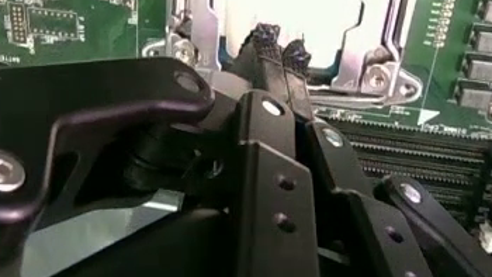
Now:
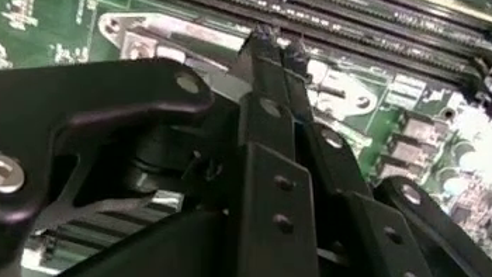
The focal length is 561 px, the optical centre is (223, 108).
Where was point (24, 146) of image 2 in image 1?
on the gripper
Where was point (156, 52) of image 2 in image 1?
out of view
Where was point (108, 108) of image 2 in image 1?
on the gripper
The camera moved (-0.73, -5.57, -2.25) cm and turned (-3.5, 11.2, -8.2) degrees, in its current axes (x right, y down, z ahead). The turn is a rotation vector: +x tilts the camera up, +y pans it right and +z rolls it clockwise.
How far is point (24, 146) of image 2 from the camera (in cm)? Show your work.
Same point in image 1: it moves with the camera, so can't triangulate
Estimated depth ~ 7.7 cm
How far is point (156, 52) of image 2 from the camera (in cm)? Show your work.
Same point in image 1: out of view, so can't triangulate
Estimated depth ~ 19.3 cm
